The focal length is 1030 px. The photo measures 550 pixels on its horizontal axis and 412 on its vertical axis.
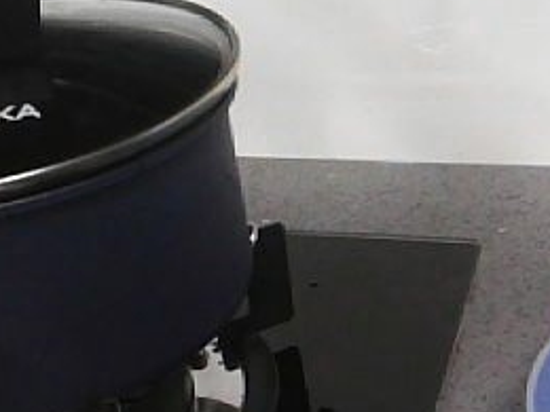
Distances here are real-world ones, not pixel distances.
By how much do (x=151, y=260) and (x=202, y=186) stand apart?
0.03 m

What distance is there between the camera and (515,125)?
59.9 centimetres

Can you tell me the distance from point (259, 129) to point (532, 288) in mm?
226

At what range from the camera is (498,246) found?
0.53 metres

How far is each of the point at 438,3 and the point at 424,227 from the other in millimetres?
125

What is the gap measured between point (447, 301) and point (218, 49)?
0.588ft

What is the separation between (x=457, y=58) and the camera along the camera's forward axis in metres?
0.59

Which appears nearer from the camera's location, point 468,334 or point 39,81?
point 39,81

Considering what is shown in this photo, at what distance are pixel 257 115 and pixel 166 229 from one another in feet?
1.05

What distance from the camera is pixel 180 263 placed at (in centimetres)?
34.5

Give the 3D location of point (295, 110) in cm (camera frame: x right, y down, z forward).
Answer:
(1.3, -5.8, 63.9)

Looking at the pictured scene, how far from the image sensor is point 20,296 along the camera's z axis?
31.6 centimetres

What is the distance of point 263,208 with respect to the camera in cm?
60.1

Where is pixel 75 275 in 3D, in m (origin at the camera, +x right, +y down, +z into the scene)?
(-0.059, 0.021, 0.320)

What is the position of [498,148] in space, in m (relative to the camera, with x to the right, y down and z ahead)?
(0.132, -0.035, 0.610)

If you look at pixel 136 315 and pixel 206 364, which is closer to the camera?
pixel 136 315

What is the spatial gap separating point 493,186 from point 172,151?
0.30 m

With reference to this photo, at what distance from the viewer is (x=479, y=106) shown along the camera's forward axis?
60.0 centimetres

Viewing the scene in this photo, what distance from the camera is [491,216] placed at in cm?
56.1

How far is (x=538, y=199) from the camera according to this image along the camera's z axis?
0.57 meters
